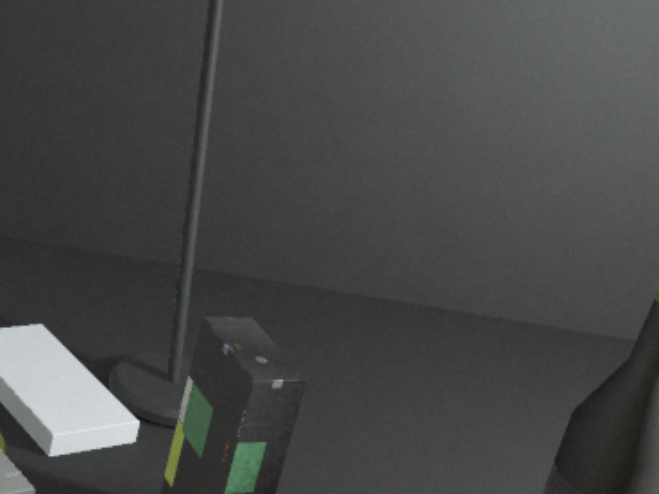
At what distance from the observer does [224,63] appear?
1379 mm

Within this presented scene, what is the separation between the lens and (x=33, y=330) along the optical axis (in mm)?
1196

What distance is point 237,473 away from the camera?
0.91 meters

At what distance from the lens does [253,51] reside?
1.38 metres

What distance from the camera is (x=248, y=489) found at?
3.012ft

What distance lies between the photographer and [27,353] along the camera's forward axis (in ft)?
3.79

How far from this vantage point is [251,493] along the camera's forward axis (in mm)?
921

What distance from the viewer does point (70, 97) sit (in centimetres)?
136.7
